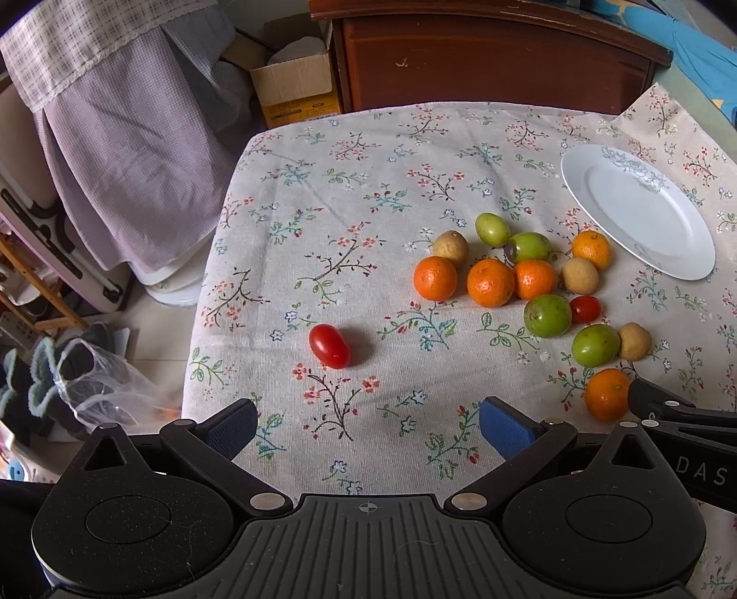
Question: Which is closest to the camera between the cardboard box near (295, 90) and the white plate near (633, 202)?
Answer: the white plate

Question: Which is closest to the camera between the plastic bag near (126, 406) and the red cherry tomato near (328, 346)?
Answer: the red cherry tomato

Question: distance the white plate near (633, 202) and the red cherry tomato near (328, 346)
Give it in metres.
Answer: 0.342 metres

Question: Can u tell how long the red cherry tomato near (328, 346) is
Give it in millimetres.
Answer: 30 millimetres

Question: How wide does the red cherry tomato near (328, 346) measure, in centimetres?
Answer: 2.0 centimetres

